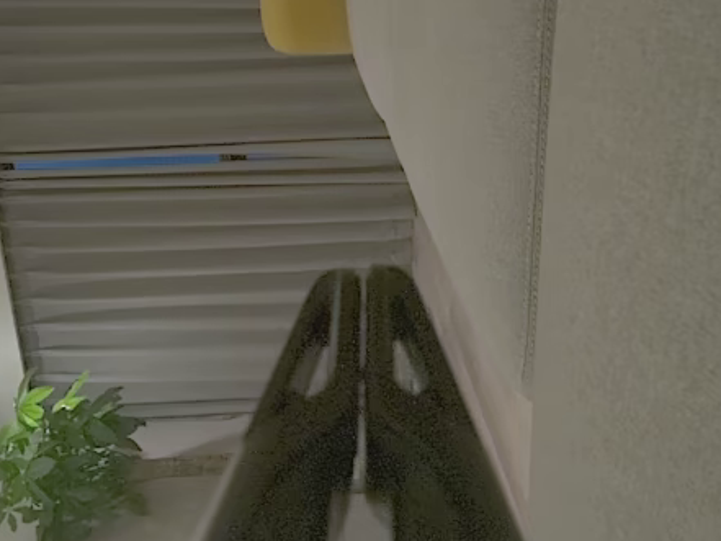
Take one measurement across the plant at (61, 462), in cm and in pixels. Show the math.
Actual size ~ 63.2 cm
Endpoints: (16, 406), (107, 519)
Apparent size = sqrt((107 - 16)**2 + (519 - 406)**2) = 145 px
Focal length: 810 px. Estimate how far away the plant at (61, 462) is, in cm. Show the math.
Distance = focal length * actual size / apparent size = 810 * 63.2 / 145 = 353.0 cm
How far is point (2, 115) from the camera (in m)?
3.757
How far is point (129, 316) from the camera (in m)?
4.127
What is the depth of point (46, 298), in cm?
408.2
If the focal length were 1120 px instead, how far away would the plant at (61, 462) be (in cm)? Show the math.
Distance = focal length * actual size / apparent size = 1120 * 63.2 / 145 = 488.2 cm
